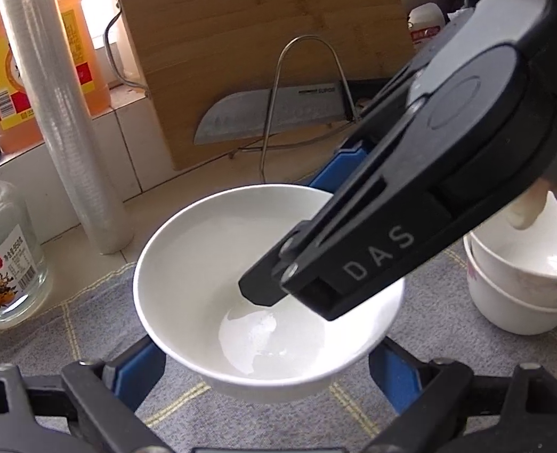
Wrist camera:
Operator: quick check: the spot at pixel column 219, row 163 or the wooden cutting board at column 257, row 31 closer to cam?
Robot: The wooden cutting board at column 257, row 31
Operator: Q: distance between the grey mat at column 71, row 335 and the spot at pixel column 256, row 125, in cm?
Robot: About 26.1 centimeters
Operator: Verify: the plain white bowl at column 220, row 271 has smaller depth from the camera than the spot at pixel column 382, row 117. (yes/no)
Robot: No
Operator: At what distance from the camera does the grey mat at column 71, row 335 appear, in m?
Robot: About 0.288 meters
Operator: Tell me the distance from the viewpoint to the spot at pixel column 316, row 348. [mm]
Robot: About 169 millimeters
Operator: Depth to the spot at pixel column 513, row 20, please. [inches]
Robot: About 2.8 inches
